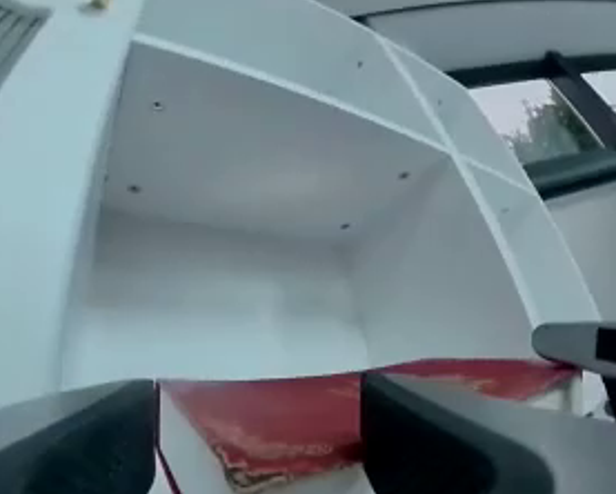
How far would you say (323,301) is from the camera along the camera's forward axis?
1.704 feet

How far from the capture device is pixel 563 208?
1.326 m

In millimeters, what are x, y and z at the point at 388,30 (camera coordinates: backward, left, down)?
(-1376, -397, -994)

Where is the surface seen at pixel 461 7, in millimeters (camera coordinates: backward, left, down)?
(-1332, -768, -1114)

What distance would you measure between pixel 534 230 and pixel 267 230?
0.496m

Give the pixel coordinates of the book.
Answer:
(272, 432)

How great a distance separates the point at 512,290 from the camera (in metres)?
0.347

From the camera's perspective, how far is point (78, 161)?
0.425ft

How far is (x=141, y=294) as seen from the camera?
0.374 metres

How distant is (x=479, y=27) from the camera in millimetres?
1428

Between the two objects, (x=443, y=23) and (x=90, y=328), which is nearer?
(x=90, y=328)

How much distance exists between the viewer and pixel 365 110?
576mm

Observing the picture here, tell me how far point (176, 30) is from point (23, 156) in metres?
0.485

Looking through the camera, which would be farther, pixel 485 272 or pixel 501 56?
pixel 501 56

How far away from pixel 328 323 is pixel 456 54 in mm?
1699

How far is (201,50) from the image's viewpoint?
50.6 cm

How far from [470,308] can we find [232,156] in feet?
1.075
